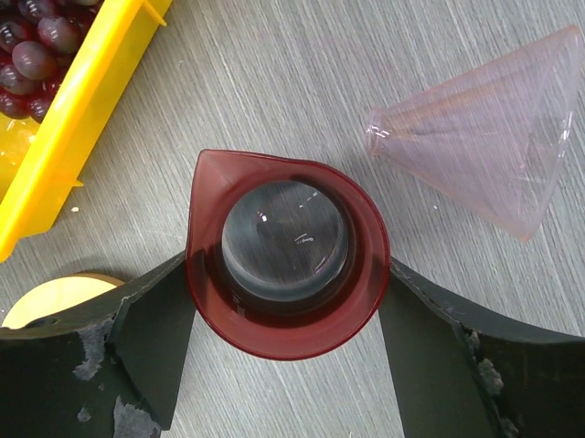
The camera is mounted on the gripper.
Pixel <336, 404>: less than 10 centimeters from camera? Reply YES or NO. NO
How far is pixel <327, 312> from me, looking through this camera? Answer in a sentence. Relative to the camera, pixel <327, 312> sits at a depth of 13.6 centimeters.
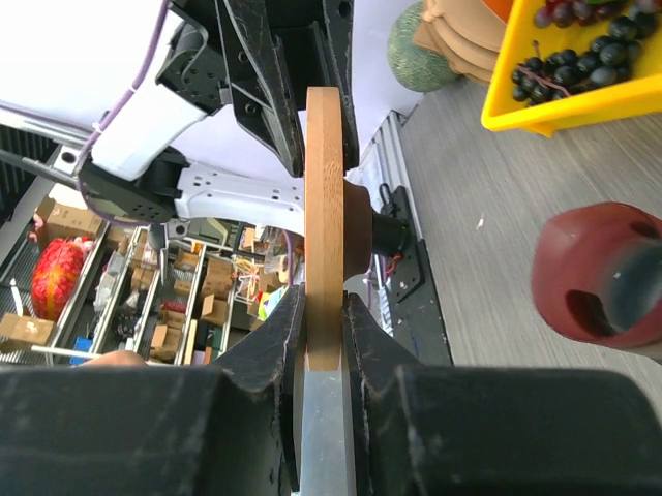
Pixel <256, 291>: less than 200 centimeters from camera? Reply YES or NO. NO
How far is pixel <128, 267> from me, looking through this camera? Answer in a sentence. Relative to the camera, pixel <128, 267> sits at a depth of 404.4 centimeters.
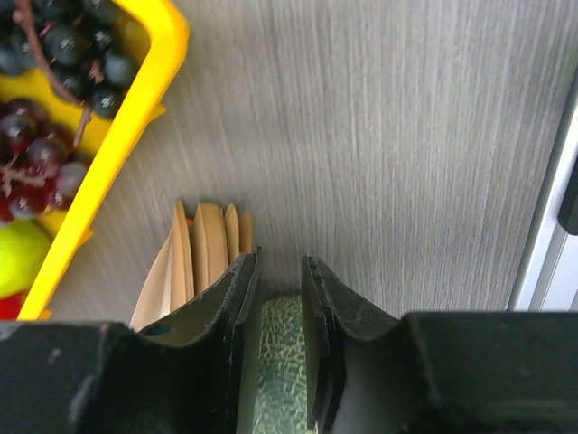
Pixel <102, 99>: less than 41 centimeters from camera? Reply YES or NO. YES
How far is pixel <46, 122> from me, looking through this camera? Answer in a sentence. Relative to the camera, pixel <46, 122> sits at a depth of 22.3 centimeters.
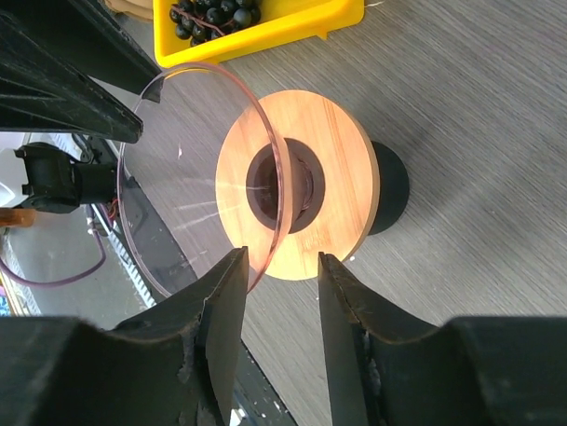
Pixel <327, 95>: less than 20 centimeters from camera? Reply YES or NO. NO
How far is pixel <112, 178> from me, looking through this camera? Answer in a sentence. Relative to the camera, pixel <112, 178> sits at a depth of 56.8 centimeters.
